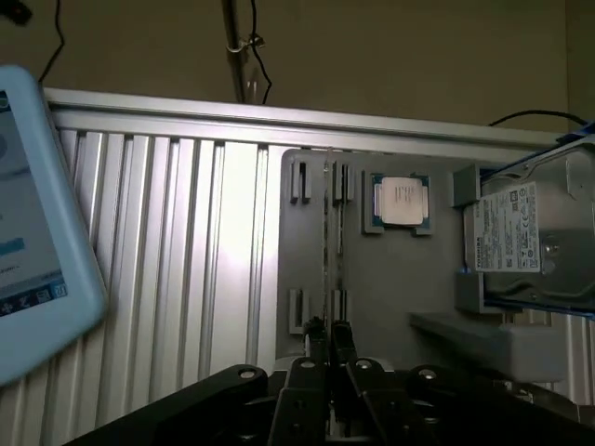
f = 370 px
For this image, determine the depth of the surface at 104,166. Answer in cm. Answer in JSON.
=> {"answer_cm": 31.5}
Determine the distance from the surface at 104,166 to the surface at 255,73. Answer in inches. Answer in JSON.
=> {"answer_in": 39.4}
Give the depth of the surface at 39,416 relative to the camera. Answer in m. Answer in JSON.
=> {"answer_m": 0.287}
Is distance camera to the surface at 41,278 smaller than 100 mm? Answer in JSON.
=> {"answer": false}
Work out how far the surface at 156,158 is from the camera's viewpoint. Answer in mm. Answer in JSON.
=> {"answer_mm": 320}
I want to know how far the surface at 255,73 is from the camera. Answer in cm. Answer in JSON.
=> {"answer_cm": 120.6}
